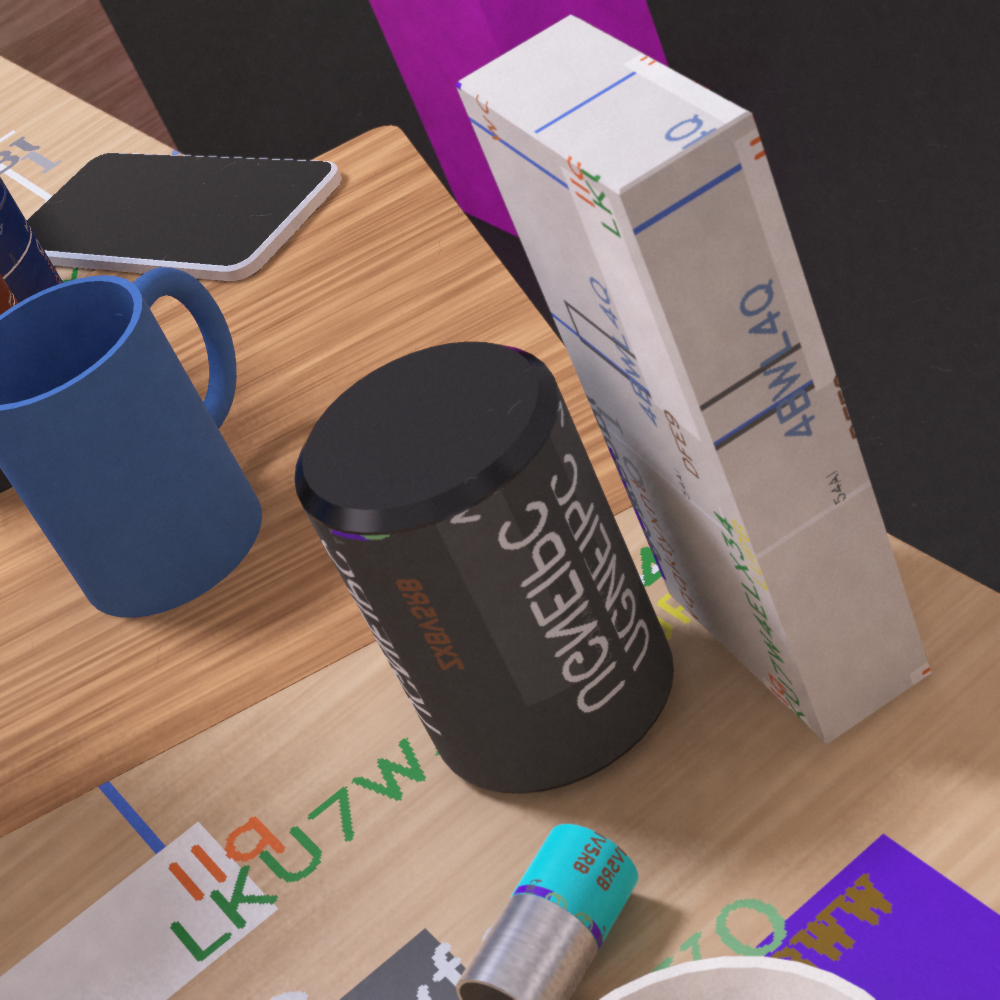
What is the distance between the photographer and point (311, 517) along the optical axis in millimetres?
526

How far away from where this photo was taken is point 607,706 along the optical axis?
0.556 metres

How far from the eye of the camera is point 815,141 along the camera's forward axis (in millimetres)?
2521

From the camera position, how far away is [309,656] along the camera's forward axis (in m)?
0.653

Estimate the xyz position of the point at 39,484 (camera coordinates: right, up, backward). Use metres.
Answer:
(-0.150, 0.005, -0.666)

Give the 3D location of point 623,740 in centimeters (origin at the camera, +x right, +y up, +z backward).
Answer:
(3.4, -6.6, -56.4)

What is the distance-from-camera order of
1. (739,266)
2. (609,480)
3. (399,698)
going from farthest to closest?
(609,480), (399,698), (739,266)

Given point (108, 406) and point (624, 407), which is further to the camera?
point (108, 406)

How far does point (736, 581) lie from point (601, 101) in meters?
0.136

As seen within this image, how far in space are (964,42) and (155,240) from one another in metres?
1.894

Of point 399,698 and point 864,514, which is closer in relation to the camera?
point 864,514

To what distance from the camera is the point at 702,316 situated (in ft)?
1.524

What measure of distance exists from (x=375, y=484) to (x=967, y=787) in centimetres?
17.0

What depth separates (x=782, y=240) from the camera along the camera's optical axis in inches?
18.31

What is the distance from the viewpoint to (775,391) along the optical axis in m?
0.484

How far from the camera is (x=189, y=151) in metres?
3.128

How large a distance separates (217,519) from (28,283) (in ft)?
0.693
